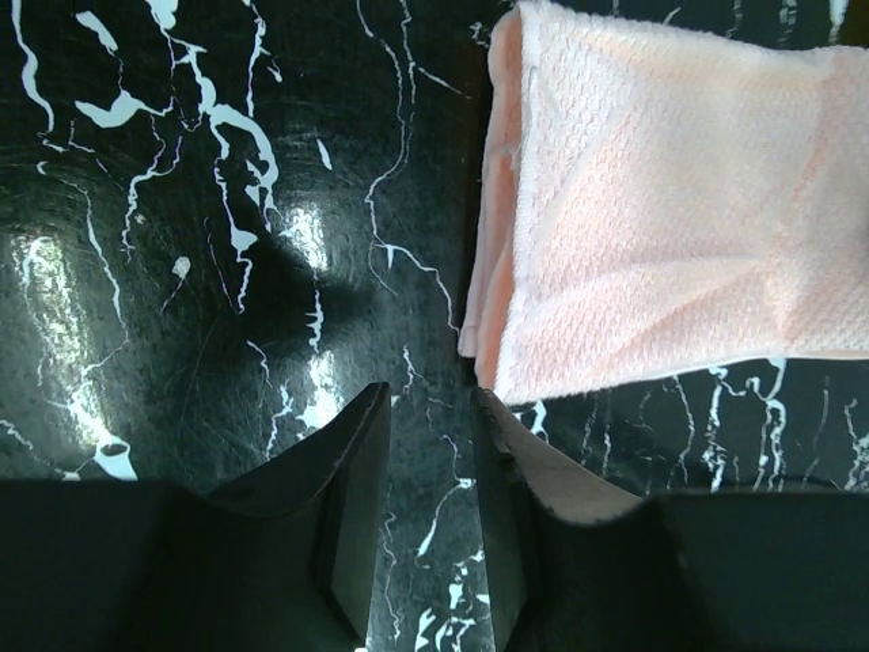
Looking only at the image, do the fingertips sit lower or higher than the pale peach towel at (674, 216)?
lower

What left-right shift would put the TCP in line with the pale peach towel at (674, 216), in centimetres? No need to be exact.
right by 10cm

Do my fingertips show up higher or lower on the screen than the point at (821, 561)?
higher

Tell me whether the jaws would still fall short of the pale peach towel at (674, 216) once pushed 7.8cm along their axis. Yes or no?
yes

